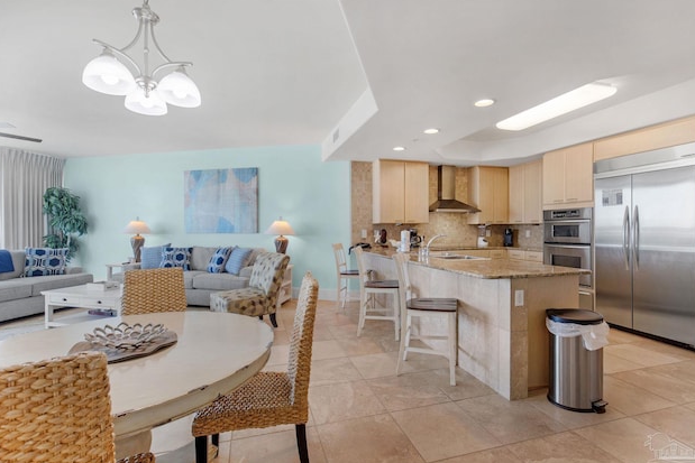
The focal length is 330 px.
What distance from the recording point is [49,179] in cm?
630

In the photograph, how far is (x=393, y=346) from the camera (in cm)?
341

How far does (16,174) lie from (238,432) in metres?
6.71

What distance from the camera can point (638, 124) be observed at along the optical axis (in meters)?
3.49

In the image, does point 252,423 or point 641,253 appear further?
point 641,253

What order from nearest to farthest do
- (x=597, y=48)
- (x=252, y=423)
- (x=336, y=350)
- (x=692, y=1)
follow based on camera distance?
1. (x=252, y=423)
2. (x=692, y=1)
3. (x=597, y=48)
4. (x=336, y=350)

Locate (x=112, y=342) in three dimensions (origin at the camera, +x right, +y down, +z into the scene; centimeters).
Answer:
(-94, 44, 133)

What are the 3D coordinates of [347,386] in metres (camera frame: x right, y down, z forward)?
(0.00, 1.19, 2.57)

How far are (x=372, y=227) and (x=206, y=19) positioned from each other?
3963mm

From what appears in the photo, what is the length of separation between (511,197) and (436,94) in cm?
394

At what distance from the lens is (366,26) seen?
5.96ft

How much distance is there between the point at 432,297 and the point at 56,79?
422cm

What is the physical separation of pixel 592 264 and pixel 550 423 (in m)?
2.78

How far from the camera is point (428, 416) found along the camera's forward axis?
7.04 feet

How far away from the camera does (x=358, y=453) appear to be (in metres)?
1.81

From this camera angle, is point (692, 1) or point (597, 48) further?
point (597, 48)

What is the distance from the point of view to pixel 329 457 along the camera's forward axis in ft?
5.81

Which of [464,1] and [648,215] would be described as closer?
[464,1]

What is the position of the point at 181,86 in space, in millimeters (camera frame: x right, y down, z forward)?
(-1027, -896, 2069)

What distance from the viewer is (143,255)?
5.54 m

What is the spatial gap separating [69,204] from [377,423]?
6.86 metres

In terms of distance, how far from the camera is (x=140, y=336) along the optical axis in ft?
4.64

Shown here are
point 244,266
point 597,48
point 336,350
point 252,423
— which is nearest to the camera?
point 252,423
